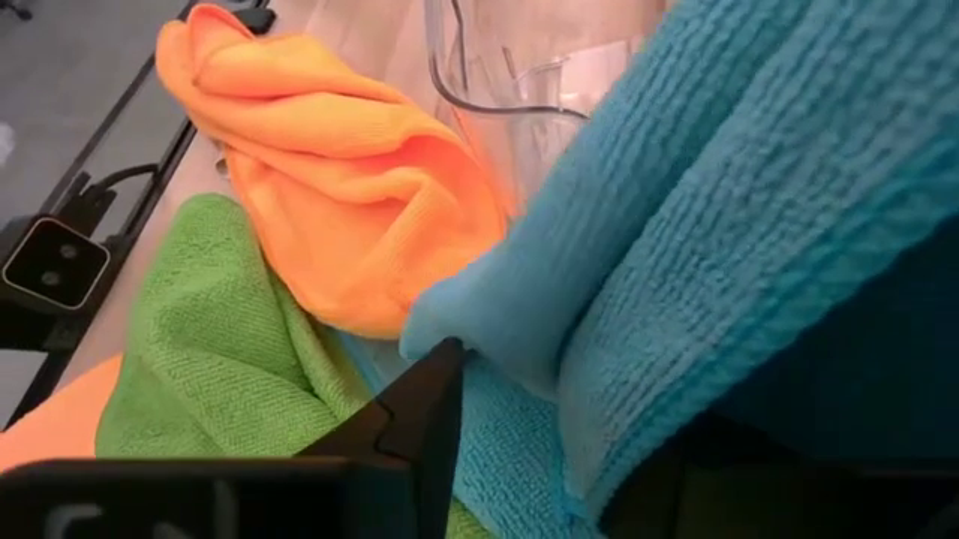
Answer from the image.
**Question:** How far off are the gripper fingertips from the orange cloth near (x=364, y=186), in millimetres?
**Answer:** 169 millimetres

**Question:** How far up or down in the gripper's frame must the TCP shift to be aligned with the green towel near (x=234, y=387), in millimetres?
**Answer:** 51 millimetres down

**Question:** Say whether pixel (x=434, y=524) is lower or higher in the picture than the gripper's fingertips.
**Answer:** lower

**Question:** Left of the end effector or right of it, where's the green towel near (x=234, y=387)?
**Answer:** left

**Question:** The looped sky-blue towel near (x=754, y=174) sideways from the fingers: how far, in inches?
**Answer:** 1.0 inches right

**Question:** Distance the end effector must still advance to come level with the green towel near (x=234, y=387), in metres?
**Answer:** 0.062 metres

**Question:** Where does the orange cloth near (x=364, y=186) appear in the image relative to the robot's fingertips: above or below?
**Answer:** above

